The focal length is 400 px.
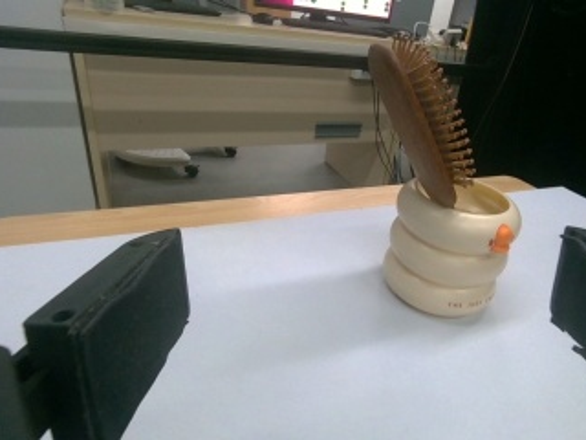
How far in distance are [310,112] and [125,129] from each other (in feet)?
2.175

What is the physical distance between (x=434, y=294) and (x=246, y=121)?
1.285 meters

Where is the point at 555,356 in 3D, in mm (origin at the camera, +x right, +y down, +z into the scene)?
(212, 110, 301)

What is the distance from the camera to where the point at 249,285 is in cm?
35.4

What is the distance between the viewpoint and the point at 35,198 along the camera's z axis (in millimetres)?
1343

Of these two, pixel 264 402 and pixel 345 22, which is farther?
pixel 345 22

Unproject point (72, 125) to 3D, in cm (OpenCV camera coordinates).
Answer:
(-67.2, -28.9, 127.3)

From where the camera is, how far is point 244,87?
142.3cm

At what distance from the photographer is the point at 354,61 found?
1.168m

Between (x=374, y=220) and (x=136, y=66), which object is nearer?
(x=374, y=220)

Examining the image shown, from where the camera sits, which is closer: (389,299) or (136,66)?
(389,299)

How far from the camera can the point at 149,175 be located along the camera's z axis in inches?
77.47

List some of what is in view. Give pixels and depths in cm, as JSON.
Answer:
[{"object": "cup", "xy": [445, 250], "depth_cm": 30.5}]

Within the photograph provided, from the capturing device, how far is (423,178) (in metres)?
0.293

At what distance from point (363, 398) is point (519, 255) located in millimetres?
285

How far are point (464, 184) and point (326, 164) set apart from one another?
203.3 cm

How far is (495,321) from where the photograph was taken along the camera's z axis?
1.096ft

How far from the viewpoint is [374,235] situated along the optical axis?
44.8 cm
